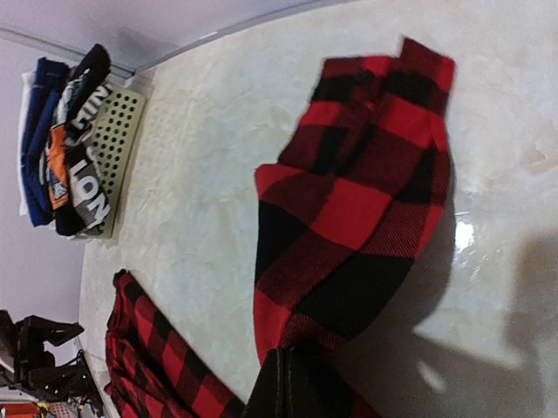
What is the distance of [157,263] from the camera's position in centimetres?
34.0

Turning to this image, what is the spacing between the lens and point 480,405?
10.5 cm

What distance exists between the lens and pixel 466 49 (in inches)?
5.41

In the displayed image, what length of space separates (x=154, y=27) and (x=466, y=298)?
0.51m

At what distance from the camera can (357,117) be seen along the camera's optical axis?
0.17 m

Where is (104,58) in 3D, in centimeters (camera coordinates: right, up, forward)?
(-28.6, 24.2, 38.2)

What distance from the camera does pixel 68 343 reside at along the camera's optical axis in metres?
0.69

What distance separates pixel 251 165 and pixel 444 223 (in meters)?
0.16

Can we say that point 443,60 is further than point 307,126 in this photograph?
No

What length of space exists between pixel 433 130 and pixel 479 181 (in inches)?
1.44

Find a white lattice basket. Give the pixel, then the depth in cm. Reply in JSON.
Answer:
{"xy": [118, 144], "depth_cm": 44.7}

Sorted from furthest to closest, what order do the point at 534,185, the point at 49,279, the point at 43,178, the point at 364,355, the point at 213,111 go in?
the point at 49,279
the point at 43,178
the point at 213,111
the point at 364,355
the point at 534,185

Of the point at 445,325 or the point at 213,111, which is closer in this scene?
the point at 445,325

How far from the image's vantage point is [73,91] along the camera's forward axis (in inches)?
13.71

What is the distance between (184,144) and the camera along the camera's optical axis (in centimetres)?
33.5

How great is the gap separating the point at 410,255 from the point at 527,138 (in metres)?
0.09

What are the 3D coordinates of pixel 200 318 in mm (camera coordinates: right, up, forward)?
(-76, -106, 265)

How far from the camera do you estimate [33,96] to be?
0.32 meters
